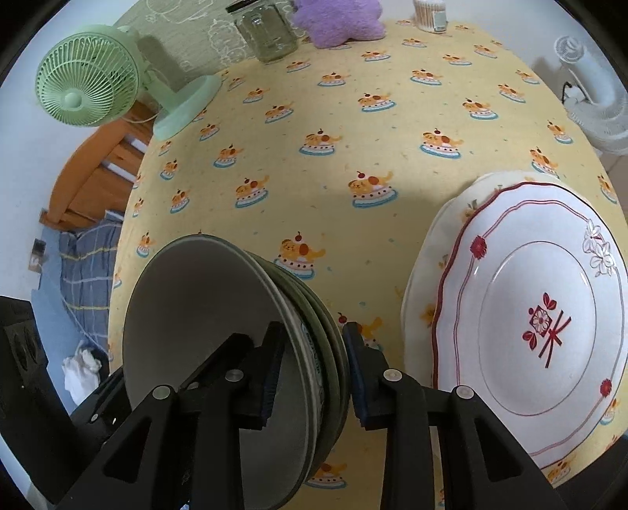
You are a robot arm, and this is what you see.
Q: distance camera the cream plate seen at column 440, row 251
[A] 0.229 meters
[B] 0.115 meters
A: [B] 0.115 meters
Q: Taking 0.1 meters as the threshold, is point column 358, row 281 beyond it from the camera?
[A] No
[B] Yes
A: [B] Yes
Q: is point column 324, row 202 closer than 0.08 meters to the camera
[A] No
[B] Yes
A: [A] No
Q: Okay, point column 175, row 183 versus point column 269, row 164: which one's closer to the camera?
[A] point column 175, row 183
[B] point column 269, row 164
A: [B] point column 269, row 164
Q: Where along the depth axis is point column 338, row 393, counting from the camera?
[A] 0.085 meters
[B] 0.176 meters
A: [A] 0.085 meters
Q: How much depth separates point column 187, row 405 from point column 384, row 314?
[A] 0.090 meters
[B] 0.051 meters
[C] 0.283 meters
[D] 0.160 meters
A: [A] 0.090 meters
